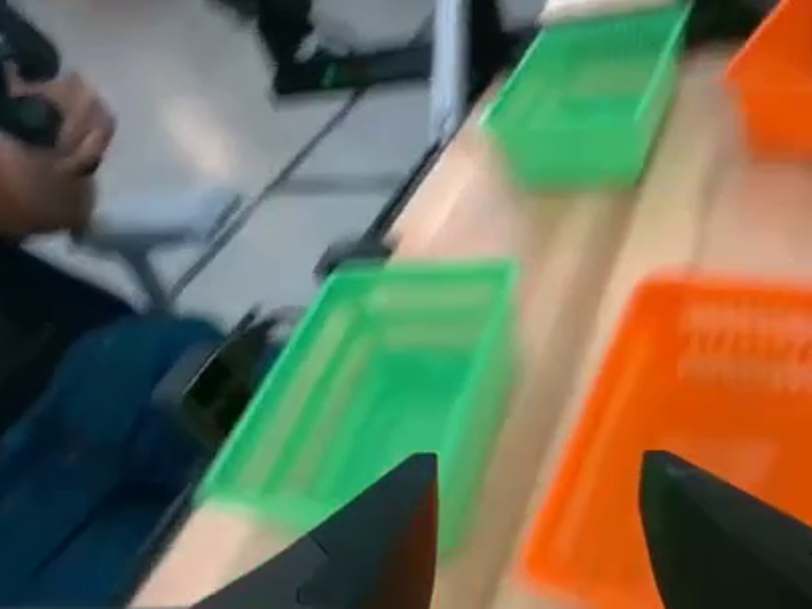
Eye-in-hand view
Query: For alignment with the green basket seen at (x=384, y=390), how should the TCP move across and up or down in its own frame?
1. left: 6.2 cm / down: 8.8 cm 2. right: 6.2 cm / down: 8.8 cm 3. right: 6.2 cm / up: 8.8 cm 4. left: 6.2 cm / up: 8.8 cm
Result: 1
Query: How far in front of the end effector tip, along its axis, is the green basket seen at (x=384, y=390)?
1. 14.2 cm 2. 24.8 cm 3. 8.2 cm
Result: 2
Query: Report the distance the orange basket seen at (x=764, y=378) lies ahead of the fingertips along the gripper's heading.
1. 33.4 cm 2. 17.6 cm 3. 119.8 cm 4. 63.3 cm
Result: 2
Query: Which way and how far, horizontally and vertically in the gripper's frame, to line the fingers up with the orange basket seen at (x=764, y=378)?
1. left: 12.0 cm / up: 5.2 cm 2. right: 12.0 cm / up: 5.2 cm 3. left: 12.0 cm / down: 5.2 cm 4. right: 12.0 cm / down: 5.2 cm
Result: 4
